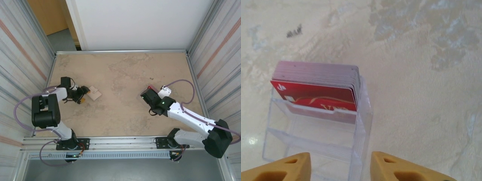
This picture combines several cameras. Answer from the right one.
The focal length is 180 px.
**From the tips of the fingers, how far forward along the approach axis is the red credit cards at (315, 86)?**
Approx. 7.5 cm.

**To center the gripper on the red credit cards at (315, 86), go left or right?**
Left.

